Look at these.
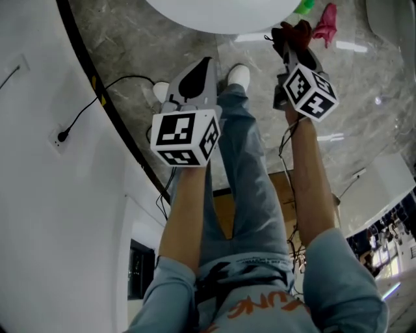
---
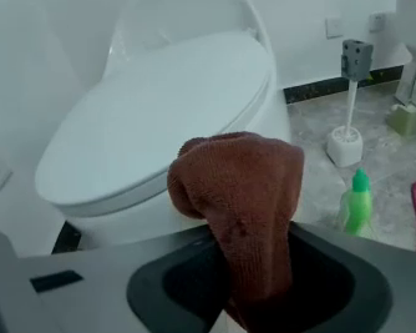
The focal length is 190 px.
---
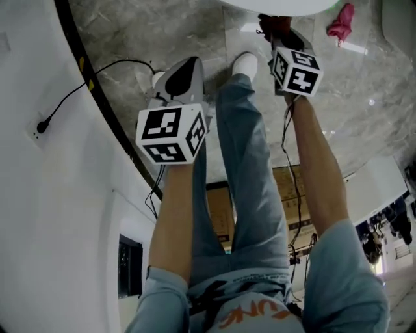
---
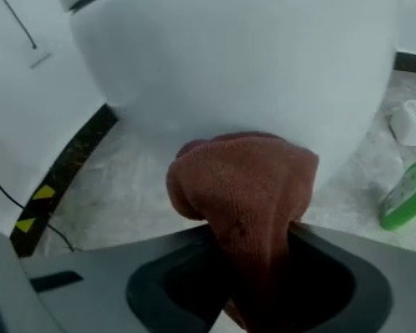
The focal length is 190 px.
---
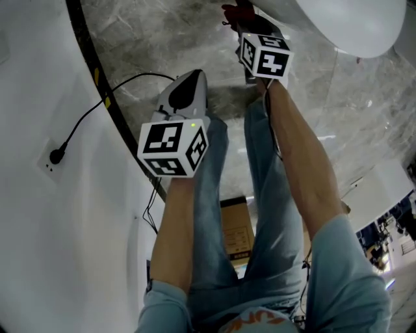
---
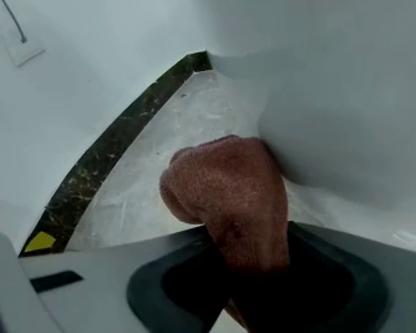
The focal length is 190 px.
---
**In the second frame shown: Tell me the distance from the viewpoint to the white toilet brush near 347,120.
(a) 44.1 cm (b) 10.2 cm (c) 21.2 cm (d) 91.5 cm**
a

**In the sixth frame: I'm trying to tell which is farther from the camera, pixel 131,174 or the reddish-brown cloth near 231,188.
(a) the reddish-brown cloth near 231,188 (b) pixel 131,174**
b

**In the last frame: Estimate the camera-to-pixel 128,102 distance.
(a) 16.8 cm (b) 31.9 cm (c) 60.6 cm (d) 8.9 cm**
c

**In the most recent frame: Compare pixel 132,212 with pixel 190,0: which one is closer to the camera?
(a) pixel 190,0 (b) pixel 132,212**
b

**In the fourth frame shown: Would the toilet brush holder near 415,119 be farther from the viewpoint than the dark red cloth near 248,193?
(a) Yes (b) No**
a

